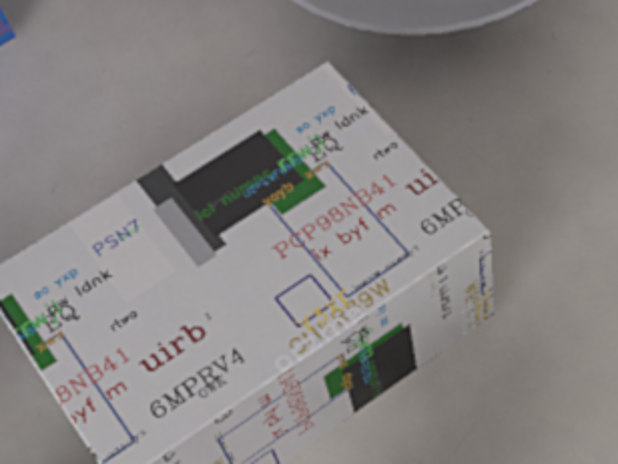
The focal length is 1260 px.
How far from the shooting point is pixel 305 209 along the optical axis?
0.444 meters

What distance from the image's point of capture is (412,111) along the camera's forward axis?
53.8 cm

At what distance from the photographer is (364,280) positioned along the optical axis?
42.5 centimetres

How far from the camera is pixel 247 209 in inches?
17.61

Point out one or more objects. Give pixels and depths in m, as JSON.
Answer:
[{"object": "box", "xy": [245, 298], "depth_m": 0.428}]

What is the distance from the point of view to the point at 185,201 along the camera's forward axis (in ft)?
1.487

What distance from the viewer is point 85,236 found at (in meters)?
0.451

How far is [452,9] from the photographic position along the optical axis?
558mm
